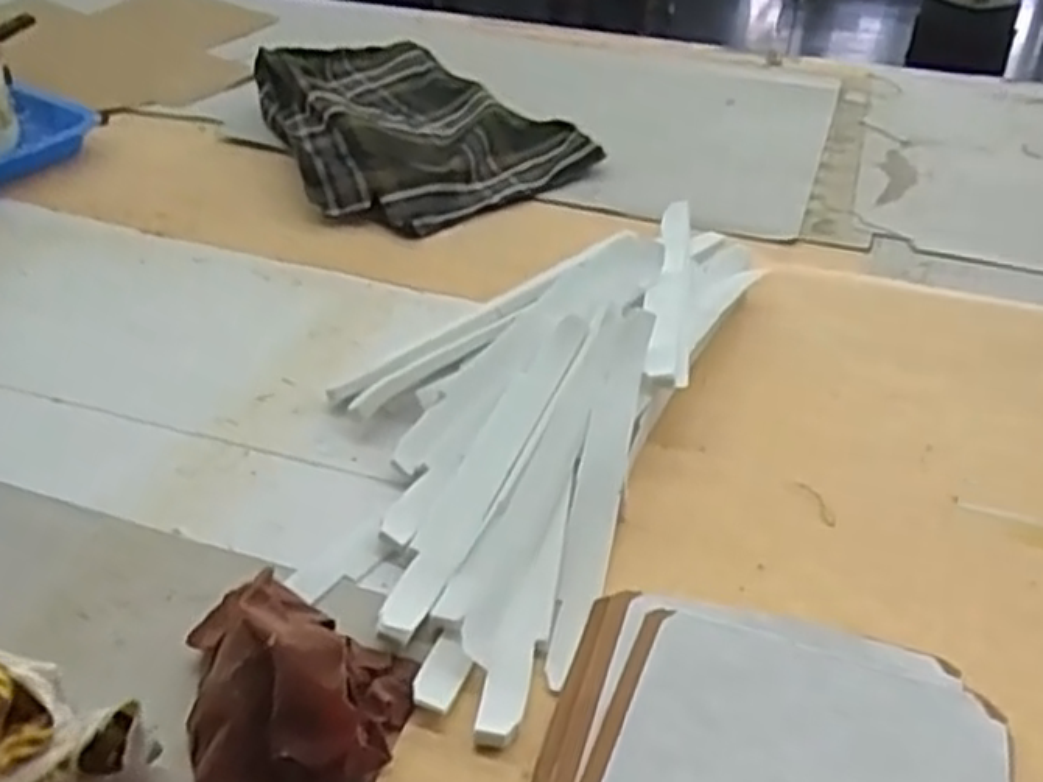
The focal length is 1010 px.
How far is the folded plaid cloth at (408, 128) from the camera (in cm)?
94.6
